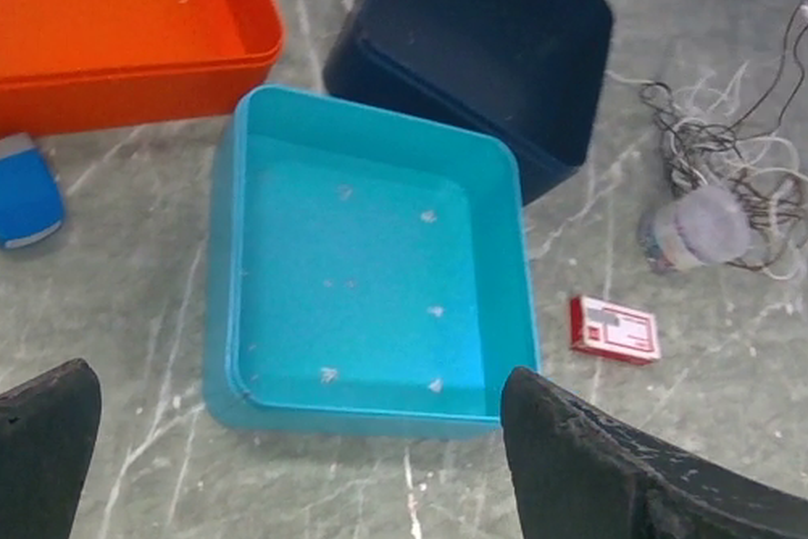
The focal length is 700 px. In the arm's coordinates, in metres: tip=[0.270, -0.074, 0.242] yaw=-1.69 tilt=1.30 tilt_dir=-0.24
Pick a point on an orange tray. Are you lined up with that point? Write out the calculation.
Orange tray: at (102, 16)
Going straight down, the gripper lands at: (128, 487)
Offset right in the image ≈ -0.048 m
Offset up in the image ≈ 0.276 m
Image right, in the arm's axes = (cos(yaw), sin(yaw)) = (cos(-1.69), sin(-1.69)) = (-0.119, -0.993)
Image up, in the arm's axes = (-sin(yaw), cos(yaw)) = (0.993, -0.119)
Move = offset right * image right + offset up * image up = -0.048 * (-0.119, -0.993) + 0.276 * (0.993, -0.119) = (0.280, 0.015) m
Target = tip + move = (0.270, -0.074) + (0.280, 0.015) = (0.550, -0.059) m
Length of the move = sqrt(0.280^2 + 0.015^2) = 0.280 m
Lined up (within 0.02 m)? 0.280 >= 0.02, so no
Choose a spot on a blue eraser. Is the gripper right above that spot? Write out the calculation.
Blue eraser: at (7, 183)
Going straight down, the gripper lands at: (128, 487)
Offset right in the image ≈ -0.080 m
Offset up in the image ≈ 0.143 m
Image right, in the arm's axes = (cos(yaw), sin(yaw)) = (cos(-1.69), sin(-1.69)) = (-0.119, -0.993)
Image up, in the arm's axes = (-sin(yaw), cos(yaw)) = (0.993, -0.119)
Move = offset right * image right + offset up * image up = -0.080 * (-0.119, -0.993) + 0.143 * (0.993, -0.119) = (0.152, 0.062) m
Target = tip + move = (0.270, -0.074) + (0.152, 0.062) = (0.422, -0.012) m
Length of the move = sqrt(0.152^2 + 0.062^2) = 0.164 m
Lined up (within 0.02 m)? 0.164 >= 0.02, so no
